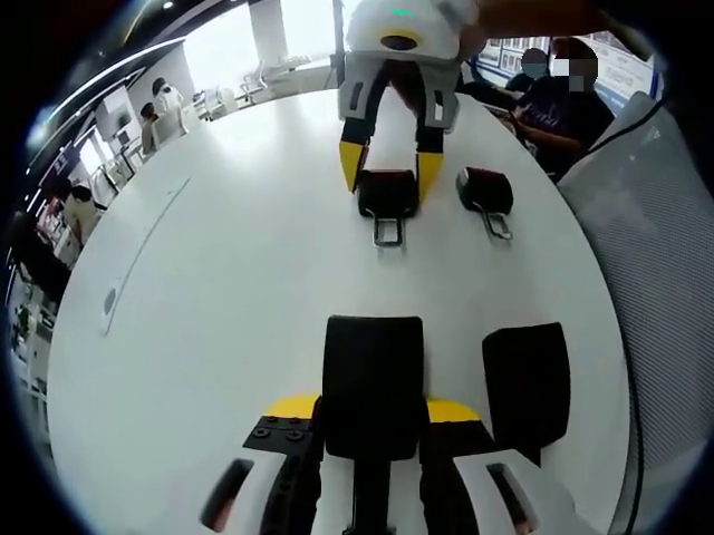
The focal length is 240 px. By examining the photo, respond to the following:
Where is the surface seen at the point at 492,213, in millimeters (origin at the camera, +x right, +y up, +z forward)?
(113, 66, 190)

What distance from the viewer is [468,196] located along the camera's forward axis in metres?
0.188

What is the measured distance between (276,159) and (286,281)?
0.199 metres

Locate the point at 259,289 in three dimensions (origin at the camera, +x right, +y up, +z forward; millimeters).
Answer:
(-82, -4, 163)

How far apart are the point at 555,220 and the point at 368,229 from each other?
20.5cm

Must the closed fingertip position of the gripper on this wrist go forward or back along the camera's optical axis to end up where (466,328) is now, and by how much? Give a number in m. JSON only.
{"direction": "forward", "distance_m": 0.026}

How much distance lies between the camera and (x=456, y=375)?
0.127 m

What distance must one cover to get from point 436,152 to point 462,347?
0.499ft

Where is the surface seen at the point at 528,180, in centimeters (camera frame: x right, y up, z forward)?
(20.2, 13.3, 23.0)

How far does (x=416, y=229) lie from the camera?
18.5cm

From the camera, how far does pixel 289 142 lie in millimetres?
290

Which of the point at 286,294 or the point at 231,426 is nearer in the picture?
the point at 231,426

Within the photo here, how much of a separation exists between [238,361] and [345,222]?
0.136 meters

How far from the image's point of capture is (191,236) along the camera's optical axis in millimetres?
201

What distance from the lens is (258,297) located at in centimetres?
16.0

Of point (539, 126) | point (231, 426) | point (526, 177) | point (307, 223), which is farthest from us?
point (539, 126)

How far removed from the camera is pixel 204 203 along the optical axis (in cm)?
23.1

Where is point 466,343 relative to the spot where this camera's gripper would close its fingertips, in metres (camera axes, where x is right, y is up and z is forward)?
(0.058, 0.021, 0.021)

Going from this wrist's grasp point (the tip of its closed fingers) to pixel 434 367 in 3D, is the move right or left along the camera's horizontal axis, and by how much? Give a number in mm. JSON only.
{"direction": "right", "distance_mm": 35}

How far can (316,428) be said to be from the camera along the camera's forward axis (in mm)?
79

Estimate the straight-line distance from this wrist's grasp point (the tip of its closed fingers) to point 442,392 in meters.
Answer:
0.039

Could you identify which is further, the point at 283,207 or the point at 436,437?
the point at 283,207

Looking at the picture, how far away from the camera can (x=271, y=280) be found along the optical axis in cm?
16.6

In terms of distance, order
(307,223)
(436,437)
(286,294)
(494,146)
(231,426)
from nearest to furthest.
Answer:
(436,437) < (231,426) < (286,294) < (307,223) < (494,146)

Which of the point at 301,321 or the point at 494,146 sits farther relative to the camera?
the point at 494,146

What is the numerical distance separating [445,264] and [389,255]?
4.2 centimetres
